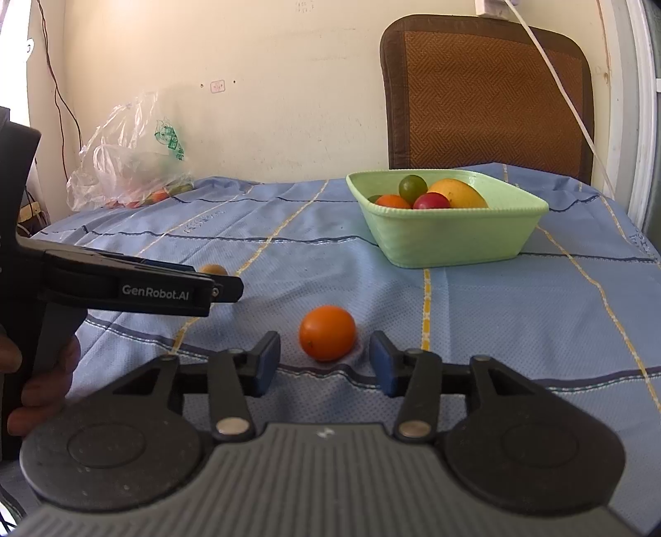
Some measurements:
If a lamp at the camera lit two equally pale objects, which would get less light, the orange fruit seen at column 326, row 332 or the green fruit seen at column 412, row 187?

the green fruit

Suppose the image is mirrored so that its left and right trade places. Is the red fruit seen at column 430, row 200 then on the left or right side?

left

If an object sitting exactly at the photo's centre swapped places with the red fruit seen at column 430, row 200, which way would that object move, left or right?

right

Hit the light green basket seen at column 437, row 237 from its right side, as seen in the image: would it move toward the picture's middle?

yes

